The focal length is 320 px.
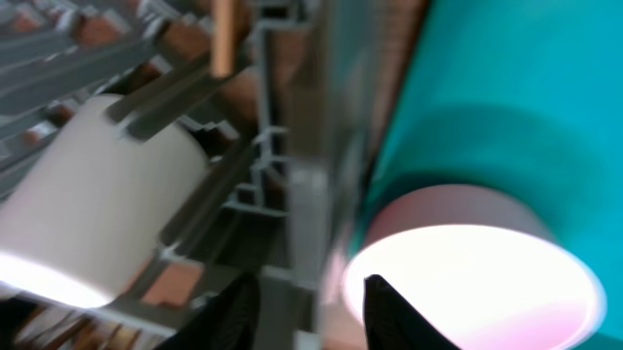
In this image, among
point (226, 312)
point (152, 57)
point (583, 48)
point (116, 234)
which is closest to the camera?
point (226, 312)

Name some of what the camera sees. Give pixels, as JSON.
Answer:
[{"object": "grey lattice plastic dish rack", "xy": [310, 146]}, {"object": "small round pale pink bowl", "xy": [477, 282]}]

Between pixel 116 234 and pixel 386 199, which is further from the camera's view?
pixel 386 199

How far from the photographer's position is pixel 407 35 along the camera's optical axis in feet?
0.466

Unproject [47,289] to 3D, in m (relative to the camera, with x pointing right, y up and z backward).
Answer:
(-0.129, -0.055, -0.151)

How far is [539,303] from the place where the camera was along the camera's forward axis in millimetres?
161

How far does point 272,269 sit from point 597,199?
0.177m

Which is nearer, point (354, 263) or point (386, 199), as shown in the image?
point (354, 263)

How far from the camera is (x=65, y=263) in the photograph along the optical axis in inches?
5.52

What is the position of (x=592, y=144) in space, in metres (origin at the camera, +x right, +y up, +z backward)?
(0.133, 0.015, -0.149)

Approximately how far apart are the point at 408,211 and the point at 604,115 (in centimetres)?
9.6

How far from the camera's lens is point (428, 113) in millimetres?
161

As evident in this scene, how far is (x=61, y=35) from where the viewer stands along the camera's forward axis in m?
0.188

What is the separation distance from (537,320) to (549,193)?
0.221ft

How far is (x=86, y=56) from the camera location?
15.3 cm

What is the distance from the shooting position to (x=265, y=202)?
20.9 centimetres

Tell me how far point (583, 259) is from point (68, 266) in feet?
0.910

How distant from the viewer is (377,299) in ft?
0.257
